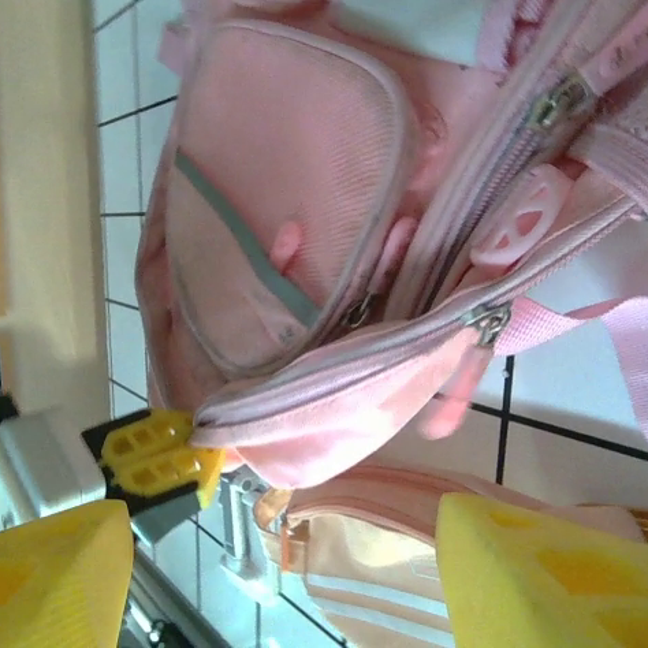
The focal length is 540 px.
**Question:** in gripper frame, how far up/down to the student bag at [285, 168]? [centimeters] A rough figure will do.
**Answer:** up 3 centimeters

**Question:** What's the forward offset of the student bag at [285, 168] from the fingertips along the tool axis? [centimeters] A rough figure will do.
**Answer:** approximately 18 centimeters

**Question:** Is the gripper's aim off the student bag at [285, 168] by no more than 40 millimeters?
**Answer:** yes

